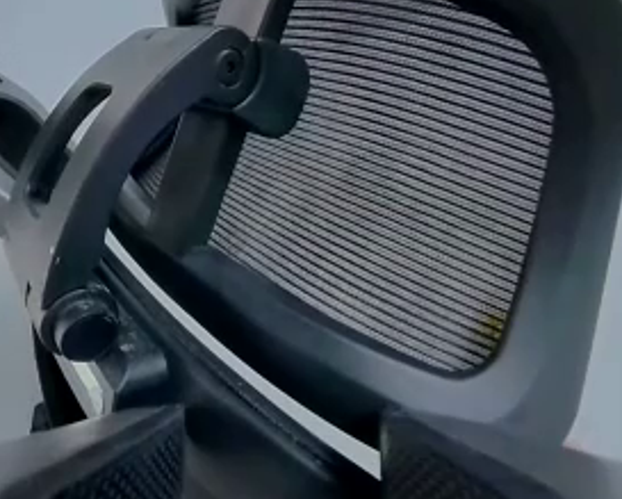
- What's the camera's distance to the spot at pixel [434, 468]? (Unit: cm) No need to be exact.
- about 7 centimetres
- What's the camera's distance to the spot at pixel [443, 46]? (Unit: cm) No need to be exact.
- about 11 centimetres
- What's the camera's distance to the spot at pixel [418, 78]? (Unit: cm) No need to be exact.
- about 11 centimetres
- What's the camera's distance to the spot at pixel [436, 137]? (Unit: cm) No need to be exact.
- about 11 centimetres
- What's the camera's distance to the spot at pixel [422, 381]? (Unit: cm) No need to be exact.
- about 10 centimetres
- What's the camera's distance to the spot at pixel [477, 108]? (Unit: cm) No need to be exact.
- about 11 centimetres
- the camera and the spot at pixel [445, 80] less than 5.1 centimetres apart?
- no
